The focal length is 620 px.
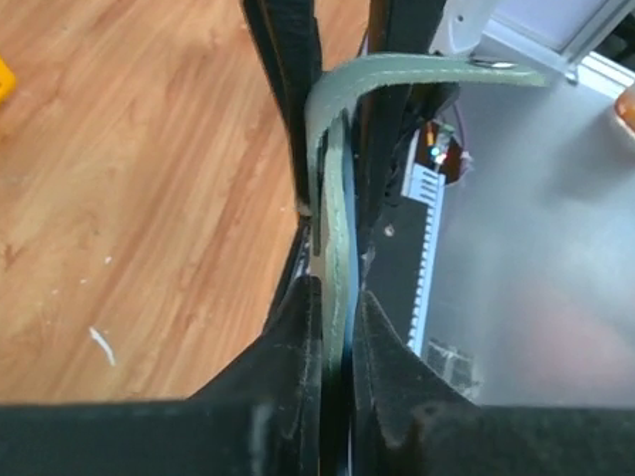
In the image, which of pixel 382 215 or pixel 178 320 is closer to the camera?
pixel 178 320

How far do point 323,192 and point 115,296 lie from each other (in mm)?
397

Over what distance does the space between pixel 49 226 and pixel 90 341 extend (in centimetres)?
10.3

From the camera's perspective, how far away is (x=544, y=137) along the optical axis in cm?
77.2

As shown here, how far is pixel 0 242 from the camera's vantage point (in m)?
0.48

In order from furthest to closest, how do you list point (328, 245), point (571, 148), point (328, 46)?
point (571, 148) > point (328, 46) > point (328, 245)

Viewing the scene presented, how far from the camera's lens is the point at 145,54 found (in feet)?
2.02

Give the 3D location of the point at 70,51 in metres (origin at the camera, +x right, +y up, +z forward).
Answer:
(-0.235, 0.177, 0.586)

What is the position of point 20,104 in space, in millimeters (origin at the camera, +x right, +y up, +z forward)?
(-259, 117, 541)

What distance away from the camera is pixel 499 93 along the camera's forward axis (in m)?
0.78

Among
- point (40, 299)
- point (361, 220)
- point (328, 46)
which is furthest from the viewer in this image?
point (328, 46)

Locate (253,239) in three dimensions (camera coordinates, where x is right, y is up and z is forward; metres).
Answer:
(-0.057, -0.001, 0.556)

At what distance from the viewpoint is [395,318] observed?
0.56 metres

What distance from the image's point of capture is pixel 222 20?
674mm

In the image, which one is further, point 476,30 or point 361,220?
point 476,30

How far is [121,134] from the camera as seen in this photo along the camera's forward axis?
1.840ft

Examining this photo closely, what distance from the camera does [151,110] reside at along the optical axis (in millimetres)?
585

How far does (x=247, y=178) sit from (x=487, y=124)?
1.083ft

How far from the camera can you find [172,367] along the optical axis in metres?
0.48

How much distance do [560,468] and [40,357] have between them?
1.559 feet

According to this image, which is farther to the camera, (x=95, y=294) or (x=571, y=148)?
(x=571, y=148)

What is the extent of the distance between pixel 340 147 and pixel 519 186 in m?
0.62

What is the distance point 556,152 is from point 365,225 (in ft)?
2.21
